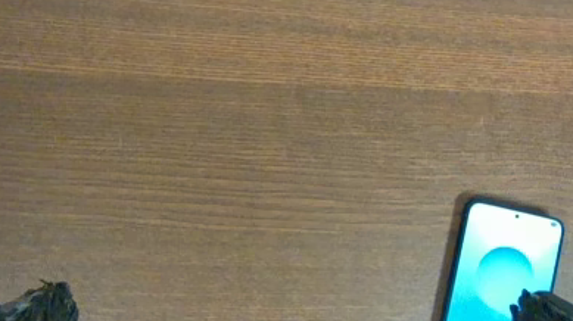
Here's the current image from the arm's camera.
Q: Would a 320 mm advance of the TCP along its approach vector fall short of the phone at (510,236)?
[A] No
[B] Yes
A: [A]
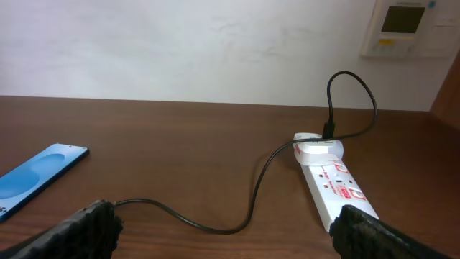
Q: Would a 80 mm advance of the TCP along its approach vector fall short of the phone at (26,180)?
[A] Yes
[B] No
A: [A]
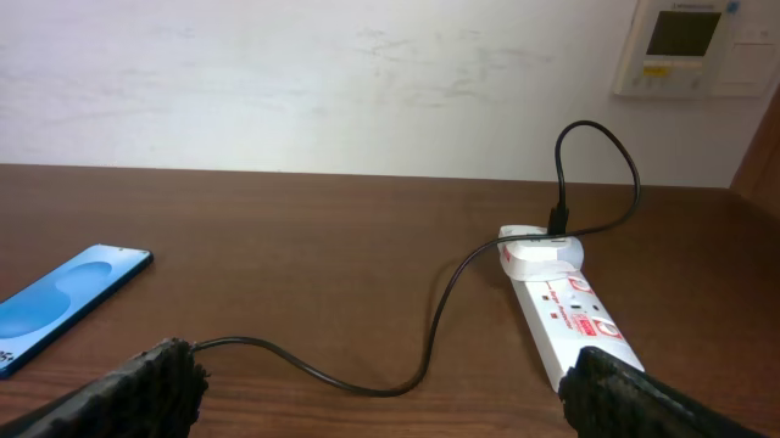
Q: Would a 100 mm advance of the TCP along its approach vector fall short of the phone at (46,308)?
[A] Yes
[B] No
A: [A]
